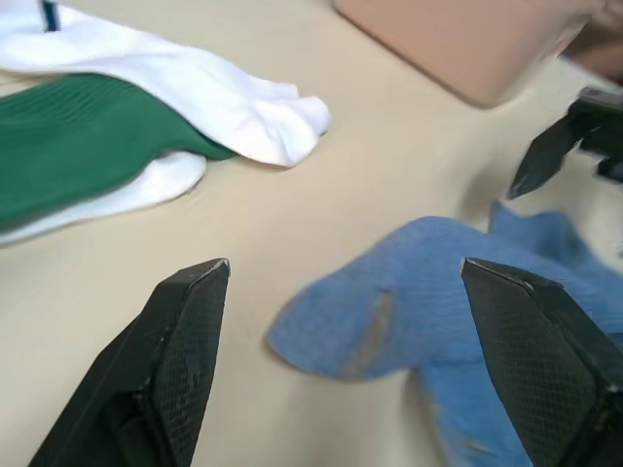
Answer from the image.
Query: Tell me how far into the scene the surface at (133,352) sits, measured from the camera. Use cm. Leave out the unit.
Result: 6.2
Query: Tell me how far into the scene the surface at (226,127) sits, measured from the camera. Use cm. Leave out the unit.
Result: 21.4
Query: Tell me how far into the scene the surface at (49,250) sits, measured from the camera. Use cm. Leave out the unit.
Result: 15.3
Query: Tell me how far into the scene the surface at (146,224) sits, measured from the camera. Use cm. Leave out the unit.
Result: 17.3
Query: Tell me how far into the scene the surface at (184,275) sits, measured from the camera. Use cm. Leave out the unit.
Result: 8.4
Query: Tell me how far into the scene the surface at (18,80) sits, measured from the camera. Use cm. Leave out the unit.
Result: 20.5
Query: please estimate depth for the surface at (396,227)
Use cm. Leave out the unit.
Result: 21.6
